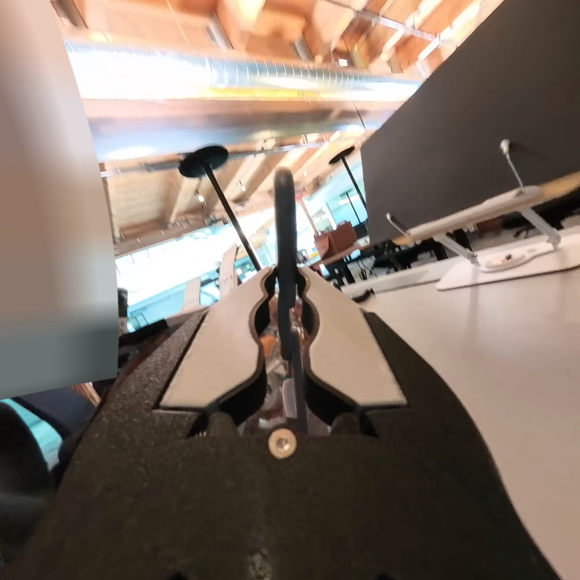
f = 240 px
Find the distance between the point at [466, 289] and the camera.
47.6 centimeters
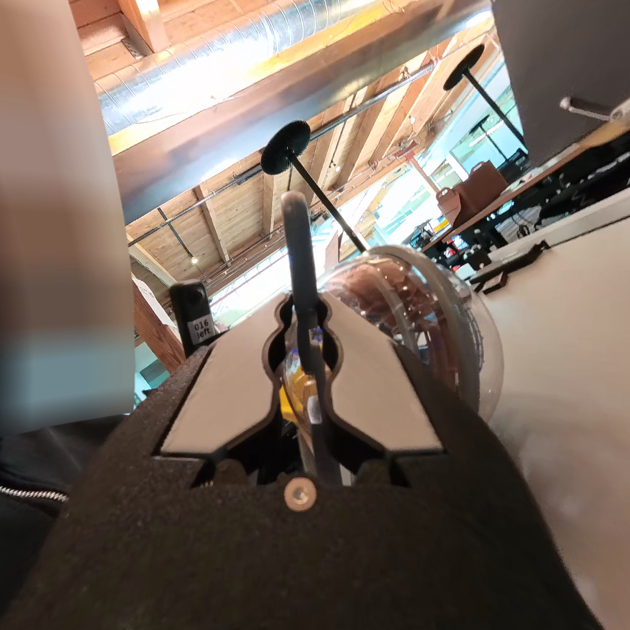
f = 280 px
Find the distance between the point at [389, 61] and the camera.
301.1 centimeters
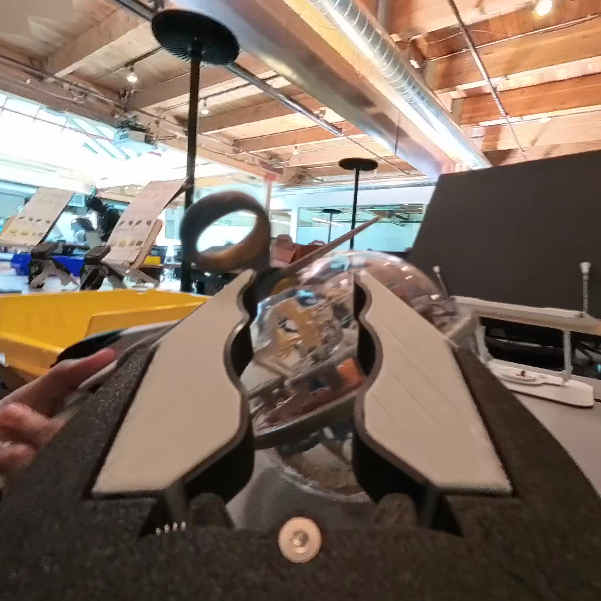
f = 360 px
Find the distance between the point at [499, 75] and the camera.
405.0 centimeters
